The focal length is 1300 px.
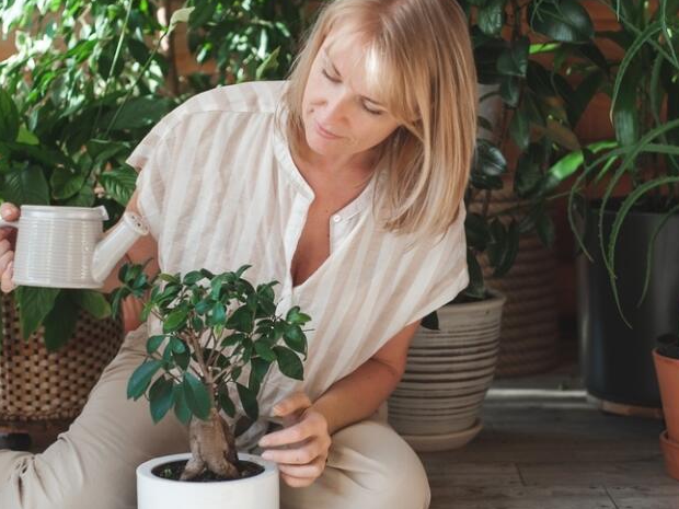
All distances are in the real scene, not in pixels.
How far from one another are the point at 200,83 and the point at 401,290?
35.8 inches

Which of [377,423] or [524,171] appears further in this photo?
[524,171]

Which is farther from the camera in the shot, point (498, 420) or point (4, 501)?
point (498, 420)

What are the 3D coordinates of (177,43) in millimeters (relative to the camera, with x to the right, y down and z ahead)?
(-396, -518, 3169)

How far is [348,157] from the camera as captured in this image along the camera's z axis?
190 cm

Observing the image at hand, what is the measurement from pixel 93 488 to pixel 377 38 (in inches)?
29.5

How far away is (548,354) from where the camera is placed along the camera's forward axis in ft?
10.1

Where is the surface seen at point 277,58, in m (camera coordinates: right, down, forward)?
(-0.12, -0.37, 2.45)

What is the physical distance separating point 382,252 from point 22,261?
0.55 meters

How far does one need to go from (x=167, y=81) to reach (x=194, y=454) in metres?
1.29

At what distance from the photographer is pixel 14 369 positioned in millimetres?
2395

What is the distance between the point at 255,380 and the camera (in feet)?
5.17

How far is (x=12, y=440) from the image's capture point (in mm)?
2361

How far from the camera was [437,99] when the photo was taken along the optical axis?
5.72 ft

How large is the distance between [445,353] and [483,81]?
1.68 feet

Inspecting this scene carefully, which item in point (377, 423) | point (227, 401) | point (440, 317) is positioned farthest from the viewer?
point (440, 317)

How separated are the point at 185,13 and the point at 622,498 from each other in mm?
1120

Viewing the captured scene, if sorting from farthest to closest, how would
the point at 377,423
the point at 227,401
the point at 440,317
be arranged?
the point at 440,317 > the point at 377,423 > the point at 227,401

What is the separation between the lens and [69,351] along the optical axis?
2414 millimetres

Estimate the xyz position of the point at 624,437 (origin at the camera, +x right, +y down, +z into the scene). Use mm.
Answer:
(548, 352, 2535)

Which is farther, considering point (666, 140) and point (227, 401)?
point (666, 140)

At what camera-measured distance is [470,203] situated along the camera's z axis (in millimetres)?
2708

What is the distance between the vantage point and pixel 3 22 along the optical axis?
2484 millimetres
